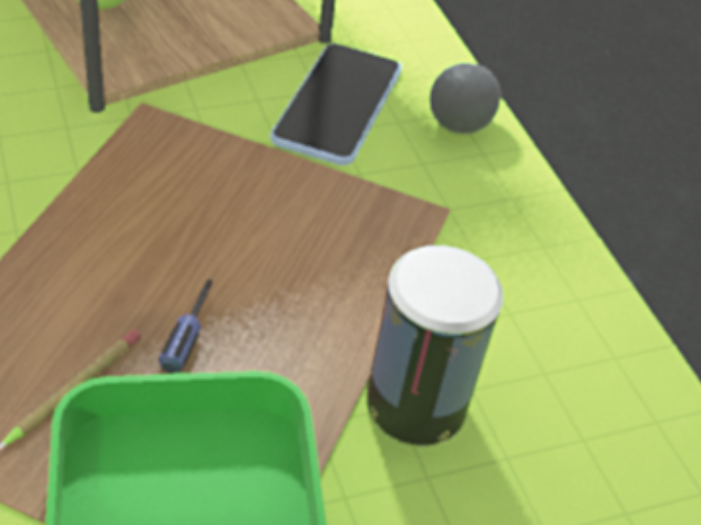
Query: Can you estimate how far pixel (379, 395) is from the pen at (79, 377) in centimetres? A rough figure will do. Reply in plain English.
Result: The 3D distance between the pen at (79, 377) and pixel (379, 395) comes to 19 cm.
Query: Which one is more in the foreground, the can at (432, 344) or the phone at (336, 104)? Reply in plain English.
Result: Comparing the can at (432, 344) with the phone at (336, 104), the nearer to the camera is the can.
Query: What is the depth value of the tray at (184, 512) in centimetres? A rough figure will do. Reply in plain English.
Result: From the lens, the tray at (184, 512) is about 63 cm away.
Query: How far does the camera sit from pixel (264, 422) in centimetres? A rough figure will do. Reply in plain English.
Result: The camera sees pixel (264, 422) at a depth of 68 cm.
Query: Depth reading at the pen at (79, 377) in centimetres? A rough figure will do. Reply in plain English.
Result: Relative to the camera, the pen at (79, 377) sits at a depth of 68 cm.
Query: Distance from camera: which is greater, pixel (457, 131) or pixel (379, 395)? Reply in plain English.
Result: Between pixel (457, 131) and pixel (379, 395), the object deeper in the scene is pixel (457, 131).
Query: What depth does the camera see pixel (491, 354) at in centimetres? A rough figure will do. Reply in plain English.
Result: The estimated depth of pixel (491, 354) from the camera is 74 cm.
